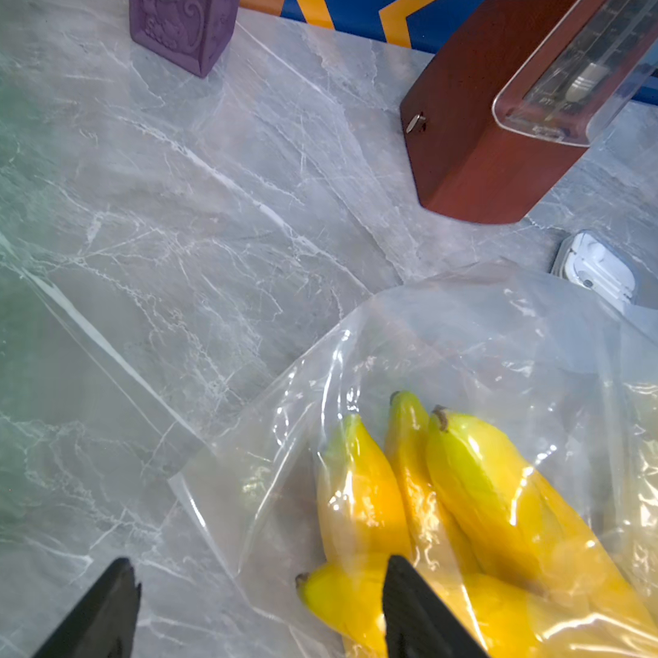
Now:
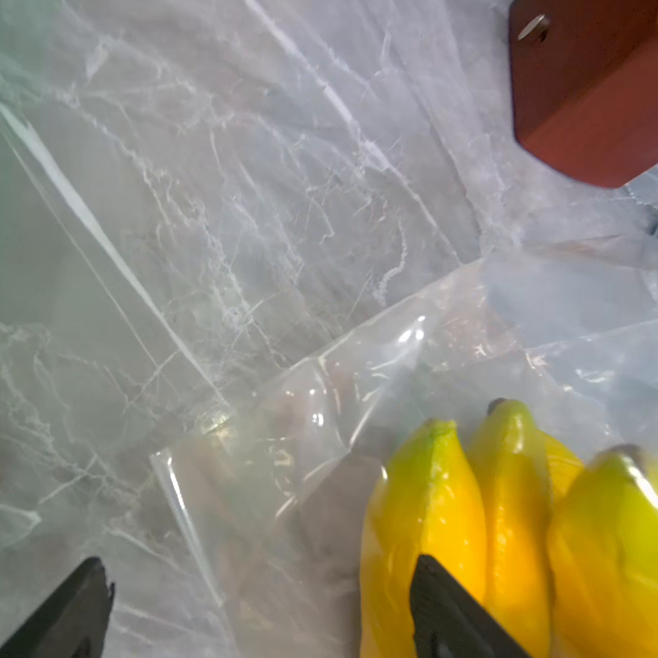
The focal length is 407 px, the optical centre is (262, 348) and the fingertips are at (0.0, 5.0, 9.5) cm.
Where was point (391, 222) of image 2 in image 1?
[326, 292]
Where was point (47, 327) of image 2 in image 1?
[81, 422]
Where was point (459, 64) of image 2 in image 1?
[365, 160]
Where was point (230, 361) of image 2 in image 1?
[215, 422]
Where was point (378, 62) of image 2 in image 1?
[298, 176]
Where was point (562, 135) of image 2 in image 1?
[454, 195]
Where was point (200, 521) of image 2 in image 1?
[208, 519]
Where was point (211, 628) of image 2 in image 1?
[226, 627]
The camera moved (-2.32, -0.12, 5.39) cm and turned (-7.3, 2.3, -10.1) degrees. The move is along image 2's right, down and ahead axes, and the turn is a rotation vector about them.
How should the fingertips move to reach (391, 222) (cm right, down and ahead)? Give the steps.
Same point in image 1: (326, 292)
Lens distortion: small
Corrected for the turn = (326, 292) rotated by (7.3, -2.3, 10.1) degrees = (324, 250)
Disparity in x = 324 - 391 = -67 px
Pixels from centre = 324 - 262 = 62 px
Depth = (focal length * move right - pixels from centre * move ahead) / disparity = (407 * (-2.32) - 62 * 5.39) / (-67) = (-944.24 - 334.18) / (-67) = -1278.42 / (-67) = 19.1 cm
Right of the camera ~ 6.1 cm
Down from the camera ~ -5.5 cm
From the fingertips = (right, down, depth) - fingertips = (6.1, -5.5, 19.1) - (0.0, 5.0, 9.5) = (6.1, -10.5, 9.6) cm
Between the fingers? no
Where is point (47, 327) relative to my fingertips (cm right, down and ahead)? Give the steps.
Same point in image 1: (81, 422)
Lens distortion: small, but non-square pixels can throw off triangulation
Depth ~ 13.3 cm
Right of the camera = (x - centre x) * depth / focal length = (47 - 262) * 13.3 / 407 = -7.0 cm
Down from the camera = (y - centre y) * depth / focal length = (327 - 348) * 13.3 / 407 = -0.7 cm
From the fingertips = (right, down, depth) - fingertips = (-7.0, -0.7, 13.3) - (0.0, 5.0, 9.5) = (-7.0, -5.7, 3.8) cm
Between the fingers? no
